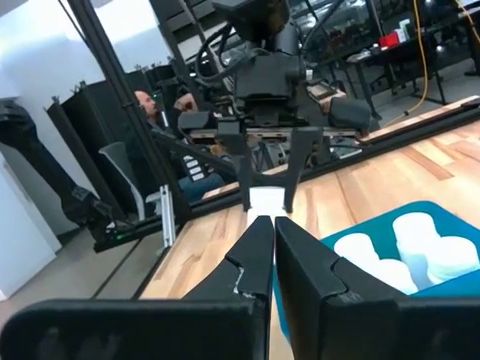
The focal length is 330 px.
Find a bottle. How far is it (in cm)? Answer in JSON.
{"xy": [451, 256], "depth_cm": 25.2}
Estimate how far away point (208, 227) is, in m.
0.719
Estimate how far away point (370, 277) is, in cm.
6.6
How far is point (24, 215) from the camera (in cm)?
374.4
